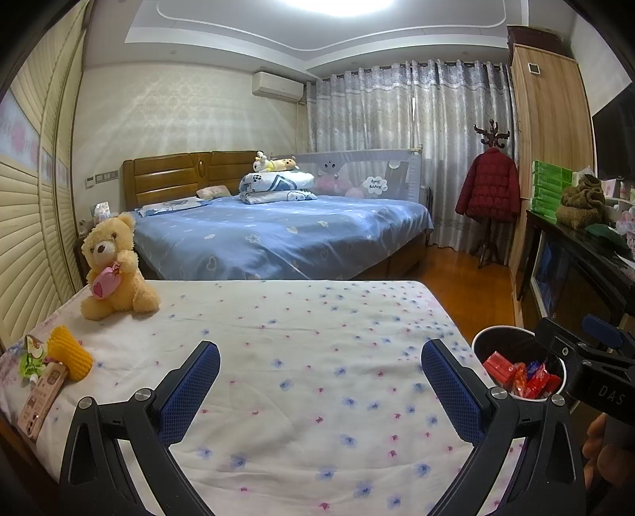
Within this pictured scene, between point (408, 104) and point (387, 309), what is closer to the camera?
point (387, 309)

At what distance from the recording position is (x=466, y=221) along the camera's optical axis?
2388mm

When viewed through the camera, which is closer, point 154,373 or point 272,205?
point 154,373

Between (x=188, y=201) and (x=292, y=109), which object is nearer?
(x=188, y=201)

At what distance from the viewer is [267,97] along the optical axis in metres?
2.69

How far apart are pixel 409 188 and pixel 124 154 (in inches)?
103.60

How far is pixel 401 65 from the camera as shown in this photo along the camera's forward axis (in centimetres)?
222.6

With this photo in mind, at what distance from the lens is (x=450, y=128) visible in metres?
2.19

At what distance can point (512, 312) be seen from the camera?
130.6 cm

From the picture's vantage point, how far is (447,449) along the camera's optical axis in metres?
0.18

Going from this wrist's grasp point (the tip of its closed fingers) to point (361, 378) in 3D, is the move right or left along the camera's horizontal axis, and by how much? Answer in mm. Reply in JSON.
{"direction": "right", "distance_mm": 53}

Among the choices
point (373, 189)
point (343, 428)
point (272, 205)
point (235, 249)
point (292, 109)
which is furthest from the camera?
point (292, 109)

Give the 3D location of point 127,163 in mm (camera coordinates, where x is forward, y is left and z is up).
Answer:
(1604, 1747, 955)

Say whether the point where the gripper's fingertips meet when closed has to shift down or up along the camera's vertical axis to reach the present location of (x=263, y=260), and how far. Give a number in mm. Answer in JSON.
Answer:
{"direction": "up", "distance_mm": 58}

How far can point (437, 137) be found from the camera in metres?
2.31

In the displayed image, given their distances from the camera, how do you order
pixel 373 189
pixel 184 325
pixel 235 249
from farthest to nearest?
pixel 373 189 → pixel 235 249 → pixel 184 325

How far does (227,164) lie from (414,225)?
205.2 cm

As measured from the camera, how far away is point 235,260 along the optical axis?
25.35 inches

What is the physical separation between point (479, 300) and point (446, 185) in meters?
1.51

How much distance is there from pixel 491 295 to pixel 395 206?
3.281ft

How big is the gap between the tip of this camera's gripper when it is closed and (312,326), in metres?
0.28

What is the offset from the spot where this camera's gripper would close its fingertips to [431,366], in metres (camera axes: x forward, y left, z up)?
(-0.035, -0.049, -0.008)

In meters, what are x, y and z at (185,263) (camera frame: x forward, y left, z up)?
(0.667, 0.401, 0.016)

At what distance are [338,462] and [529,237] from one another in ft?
5.85

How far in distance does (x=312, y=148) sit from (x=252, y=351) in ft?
11.38

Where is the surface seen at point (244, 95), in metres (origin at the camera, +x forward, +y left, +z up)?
(2.424, 0.931, 2.144)

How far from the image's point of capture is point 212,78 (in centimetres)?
203.5
